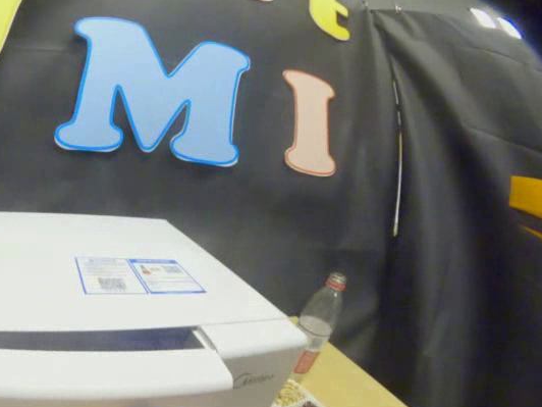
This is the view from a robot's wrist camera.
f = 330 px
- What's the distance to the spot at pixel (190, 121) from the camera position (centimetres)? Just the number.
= 59
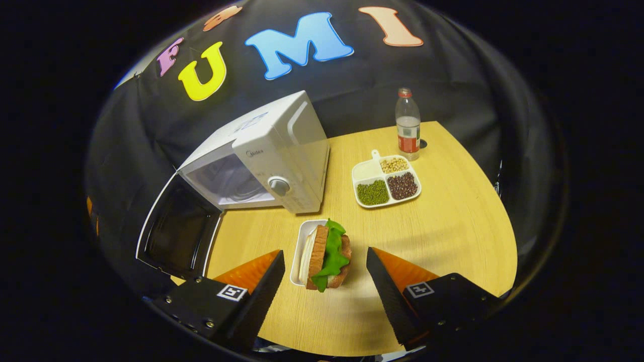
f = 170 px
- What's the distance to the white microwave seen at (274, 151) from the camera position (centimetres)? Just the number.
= 24
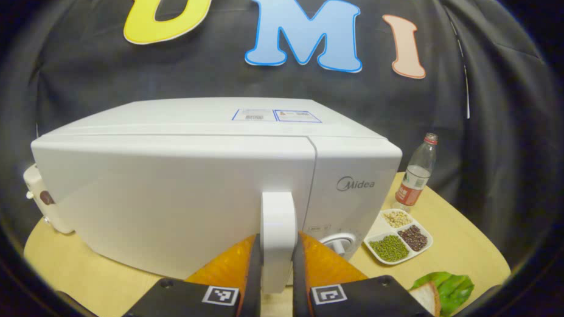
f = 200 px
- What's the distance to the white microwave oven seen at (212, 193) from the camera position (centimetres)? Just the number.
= 13
